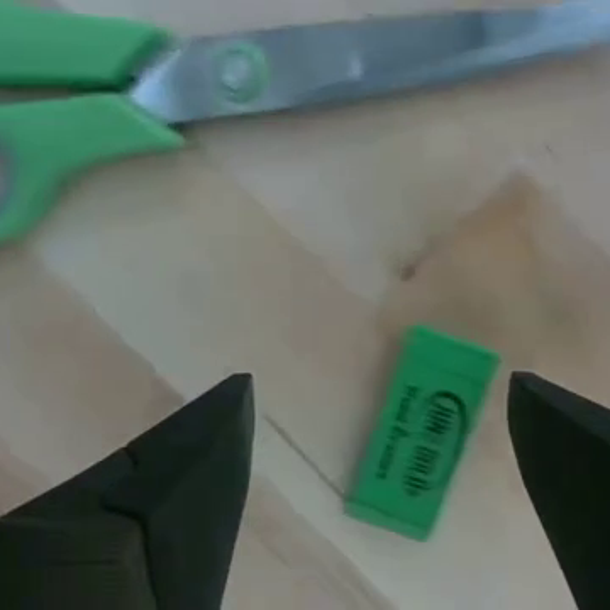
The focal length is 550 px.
<question>Where is the scissors vertically in the frame compared to the green eraser, up or down? Answer in JSON.</question>
<answer>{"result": "up"}</answer>
<question>Left or right: which way does the scissors travel to reach the green eraser in this shot? Answer in JSON.</question>
<answer>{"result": "right"}</answer>
<question>I need to know whether the green eraser is too wide for fingers that open to 1.3 in. Is it? Answer in JSON.</question>
<answer>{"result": false}</answer>
